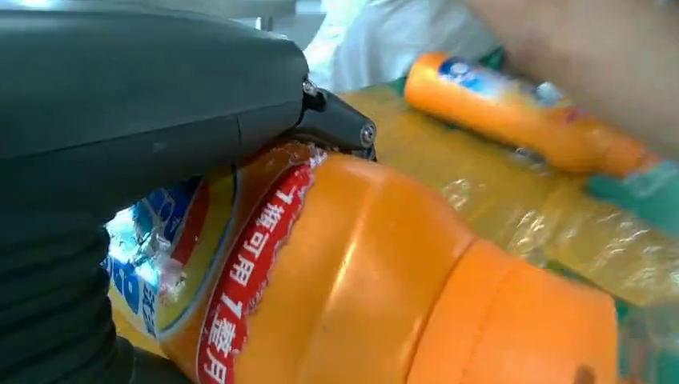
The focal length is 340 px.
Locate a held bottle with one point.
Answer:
(336, 273)

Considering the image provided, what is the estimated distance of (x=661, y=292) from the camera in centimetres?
24.6
